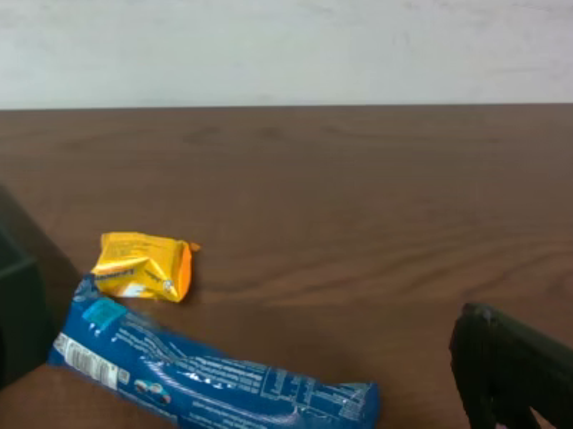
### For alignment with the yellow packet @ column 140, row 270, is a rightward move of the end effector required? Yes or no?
no

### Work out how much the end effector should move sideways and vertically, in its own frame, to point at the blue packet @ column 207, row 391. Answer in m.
left by 0.008, down by 0.118

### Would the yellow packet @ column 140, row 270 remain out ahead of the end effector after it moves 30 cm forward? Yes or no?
no

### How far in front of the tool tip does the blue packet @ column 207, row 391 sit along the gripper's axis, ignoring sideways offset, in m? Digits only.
0.086

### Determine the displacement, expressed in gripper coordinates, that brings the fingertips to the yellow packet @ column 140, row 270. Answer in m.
left by 0.057, down by 0.118, forward by 0.180

